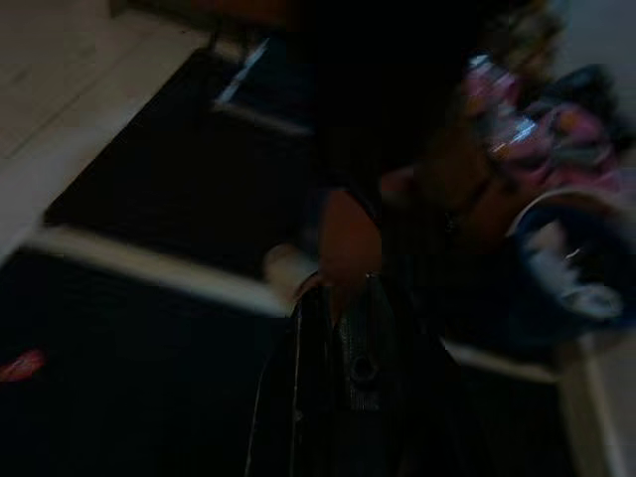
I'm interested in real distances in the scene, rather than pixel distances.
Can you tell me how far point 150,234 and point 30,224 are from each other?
0.260m

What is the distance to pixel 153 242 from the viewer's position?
947mm

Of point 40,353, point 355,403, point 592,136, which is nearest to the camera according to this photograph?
point 355,403

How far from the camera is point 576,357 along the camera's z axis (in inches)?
36.96

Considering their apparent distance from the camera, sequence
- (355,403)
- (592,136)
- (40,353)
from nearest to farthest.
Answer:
1. (355,403)
2. (40,353)
3. (592,136)

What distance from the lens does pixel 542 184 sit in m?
0.922

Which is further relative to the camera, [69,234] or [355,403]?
[69,234]

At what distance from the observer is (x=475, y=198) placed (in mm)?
935

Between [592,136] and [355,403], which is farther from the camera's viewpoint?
[592,136]

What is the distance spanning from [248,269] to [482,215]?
56.5 centimetres

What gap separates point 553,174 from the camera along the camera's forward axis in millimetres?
918

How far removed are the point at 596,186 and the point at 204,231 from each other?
0.910m

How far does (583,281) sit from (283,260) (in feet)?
2.173

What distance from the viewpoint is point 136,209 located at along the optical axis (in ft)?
3.259

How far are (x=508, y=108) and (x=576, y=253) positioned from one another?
1.357 ft

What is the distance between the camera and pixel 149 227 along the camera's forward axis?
0.972 metres

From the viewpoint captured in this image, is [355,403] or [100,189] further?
[100,189]

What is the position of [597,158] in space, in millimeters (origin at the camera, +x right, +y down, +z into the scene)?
(624, -167, 904)

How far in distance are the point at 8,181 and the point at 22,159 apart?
0.252 ft

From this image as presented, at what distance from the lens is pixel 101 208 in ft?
3.196

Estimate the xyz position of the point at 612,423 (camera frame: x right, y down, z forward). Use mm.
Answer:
(600, 390, 827)

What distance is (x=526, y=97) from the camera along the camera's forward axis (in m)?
1.128

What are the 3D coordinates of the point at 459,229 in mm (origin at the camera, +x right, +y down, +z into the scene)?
(350, -10, 1007)
